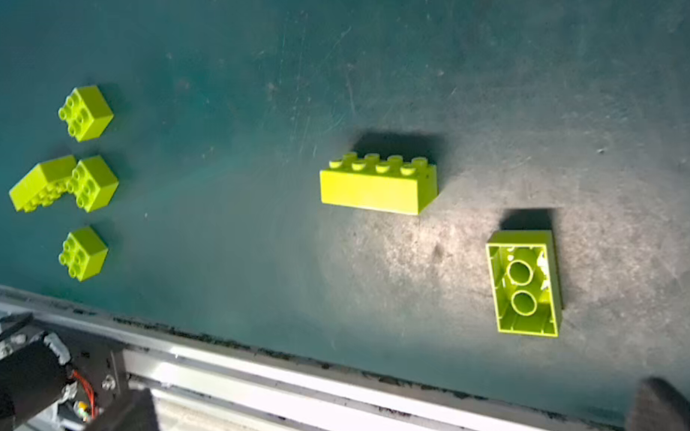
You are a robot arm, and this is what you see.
In camera coordinates, the spot at pixel x=233, y=136 has a depth of 37.5 centimeters.
In camera coordinates, the spot at pixel x=453, y=219 has a depth of 30.5 centimeters.
In camera coordinates, the spot at pixel x=276, y=278 has a depth of 39.5 centimeters.
